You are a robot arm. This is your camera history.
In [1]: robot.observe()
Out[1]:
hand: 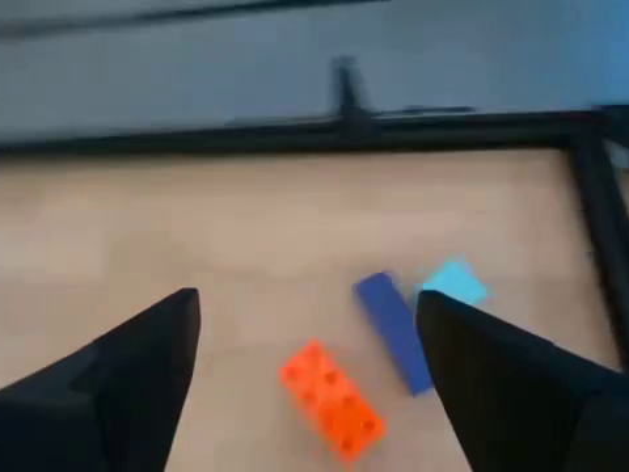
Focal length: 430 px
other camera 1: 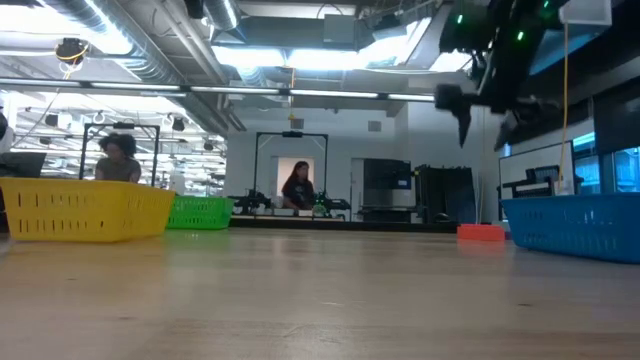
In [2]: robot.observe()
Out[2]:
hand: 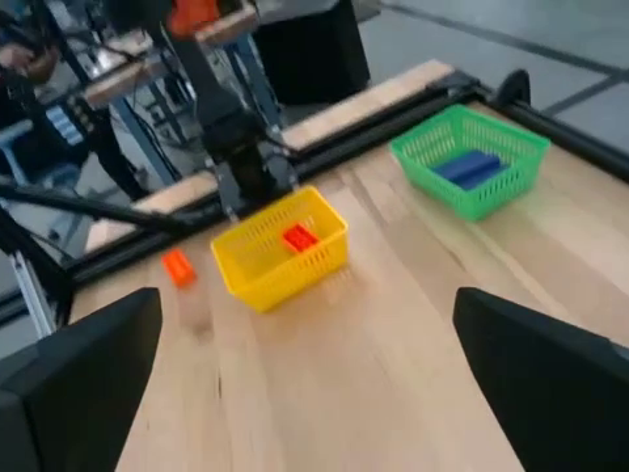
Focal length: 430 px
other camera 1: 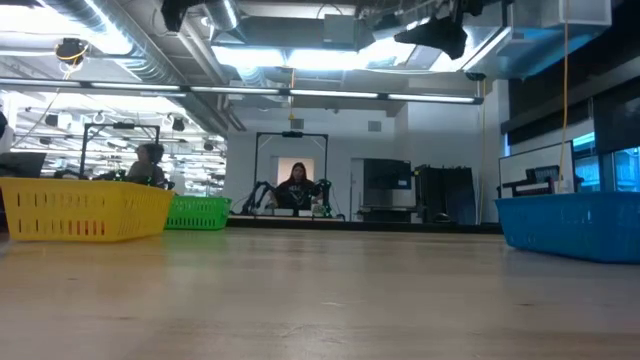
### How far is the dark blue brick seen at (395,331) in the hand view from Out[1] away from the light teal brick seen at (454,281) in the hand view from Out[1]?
Approximately 4.9 centimetres

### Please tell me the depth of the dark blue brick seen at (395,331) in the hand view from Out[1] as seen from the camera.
Approximately 26.2 centimetres

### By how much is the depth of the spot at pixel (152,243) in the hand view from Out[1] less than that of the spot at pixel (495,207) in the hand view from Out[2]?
19.9 centimetres

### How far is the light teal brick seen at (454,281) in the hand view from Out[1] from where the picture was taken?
Approximately 27.3 centimetres

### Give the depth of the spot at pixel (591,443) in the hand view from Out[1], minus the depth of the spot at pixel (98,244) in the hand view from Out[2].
-66.1 centimetres

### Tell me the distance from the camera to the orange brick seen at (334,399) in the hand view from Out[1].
Approximately 24.5 centimetres

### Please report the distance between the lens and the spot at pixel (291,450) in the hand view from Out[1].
Approximately 24.9 centimetres

